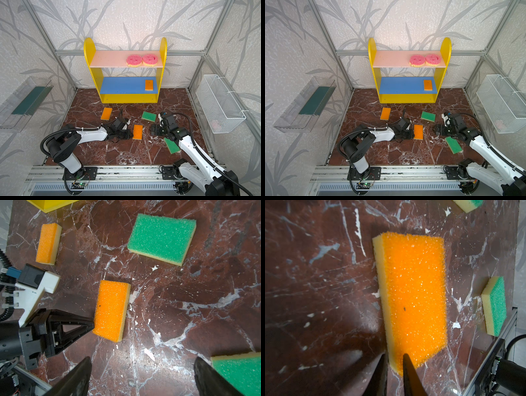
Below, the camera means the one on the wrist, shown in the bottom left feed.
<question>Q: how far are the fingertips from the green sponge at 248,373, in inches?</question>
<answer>6.0</answer>
